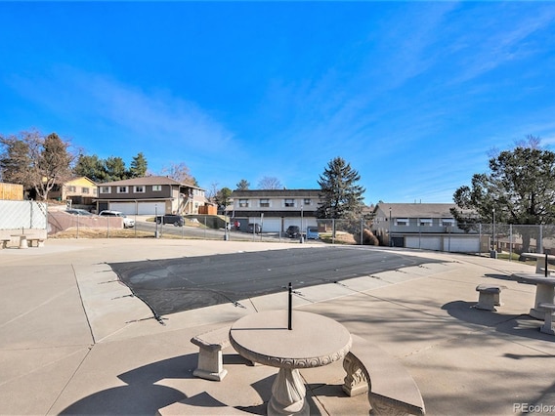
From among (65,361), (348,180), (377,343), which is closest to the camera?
(65,361)

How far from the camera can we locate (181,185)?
131 ft

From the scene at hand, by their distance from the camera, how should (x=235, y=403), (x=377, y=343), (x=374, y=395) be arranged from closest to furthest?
(x=374, y=395), (x=235, y=403), (x=377, y=343)

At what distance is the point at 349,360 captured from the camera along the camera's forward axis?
2.87m

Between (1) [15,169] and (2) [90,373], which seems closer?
(2) [90,373]

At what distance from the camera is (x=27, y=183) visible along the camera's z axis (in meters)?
35.8

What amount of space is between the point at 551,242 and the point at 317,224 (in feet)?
71.4

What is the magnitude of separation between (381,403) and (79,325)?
4771mm

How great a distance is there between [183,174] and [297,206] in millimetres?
34685

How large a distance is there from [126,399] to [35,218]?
67.4 feet

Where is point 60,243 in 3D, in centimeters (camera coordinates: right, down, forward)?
(-1348, 222, 1546)

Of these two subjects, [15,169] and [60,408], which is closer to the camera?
[60,408]

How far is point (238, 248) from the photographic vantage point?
15696 millimetres

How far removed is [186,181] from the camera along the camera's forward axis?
60278 mm

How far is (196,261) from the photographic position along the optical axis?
1033 centimetres

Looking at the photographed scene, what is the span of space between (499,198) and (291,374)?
85.4 feet

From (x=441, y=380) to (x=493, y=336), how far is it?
206cm

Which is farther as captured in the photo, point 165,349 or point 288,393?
point 165,349

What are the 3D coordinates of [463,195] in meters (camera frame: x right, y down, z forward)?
(16.07, -1.05, 23.66)

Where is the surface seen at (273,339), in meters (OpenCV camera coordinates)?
(-0.05, 1.21, 2.41)

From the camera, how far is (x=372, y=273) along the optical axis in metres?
8.82

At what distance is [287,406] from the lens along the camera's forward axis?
7.74ft

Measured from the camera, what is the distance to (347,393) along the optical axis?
2825 mm
